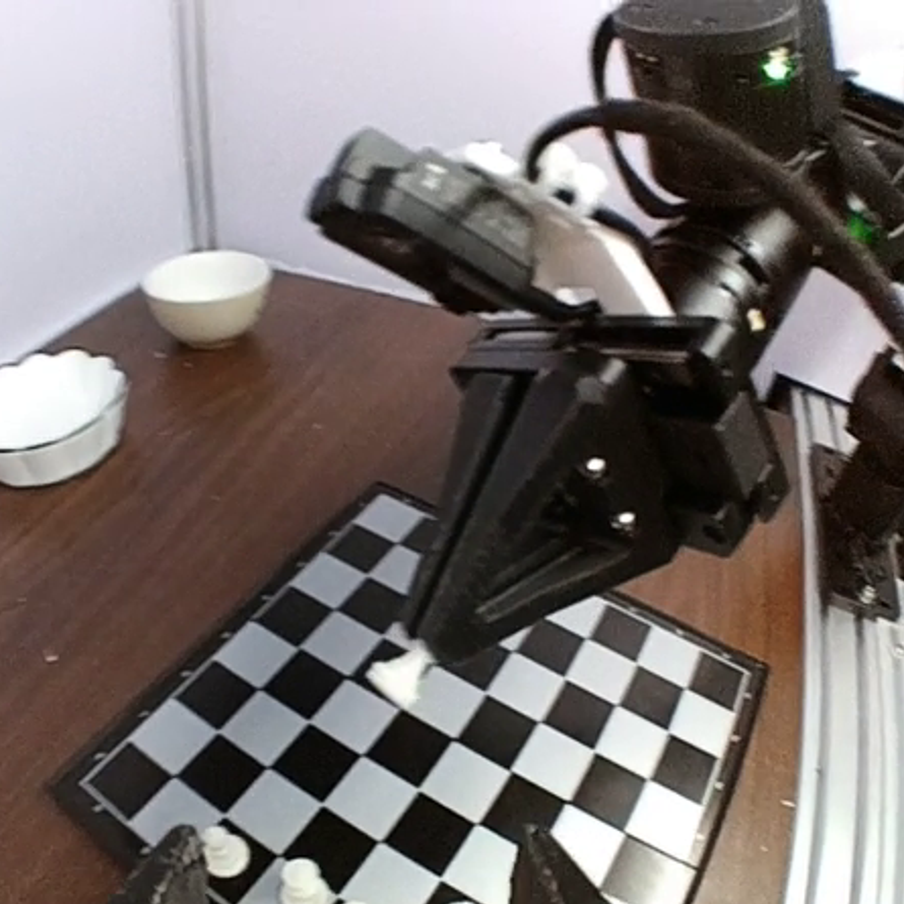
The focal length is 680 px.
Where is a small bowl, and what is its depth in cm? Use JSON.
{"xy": [198, 303], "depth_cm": 55.1}
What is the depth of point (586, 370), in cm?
16.3
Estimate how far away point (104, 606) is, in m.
0.391
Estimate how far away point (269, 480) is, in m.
0.479
